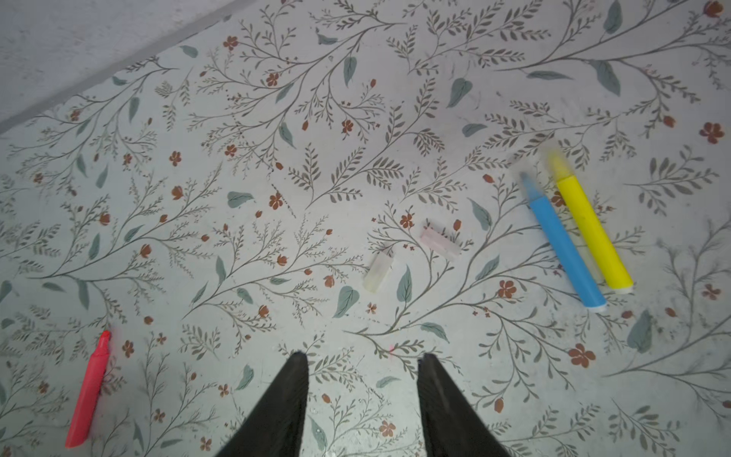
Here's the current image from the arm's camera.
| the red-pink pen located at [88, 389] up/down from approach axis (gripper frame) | Down by 19.7 cm |
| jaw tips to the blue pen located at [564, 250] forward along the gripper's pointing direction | 12.0 cm |
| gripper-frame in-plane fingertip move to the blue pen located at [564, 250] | Right by 17.3 cm / down by 3.0 cm |
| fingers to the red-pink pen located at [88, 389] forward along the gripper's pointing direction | 11.7 cm |
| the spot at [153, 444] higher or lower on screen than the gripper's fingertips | Lower |
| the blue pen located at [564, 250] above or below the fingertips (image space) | Above |
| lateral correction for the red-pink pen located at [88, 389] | Left by 30.4 cm |
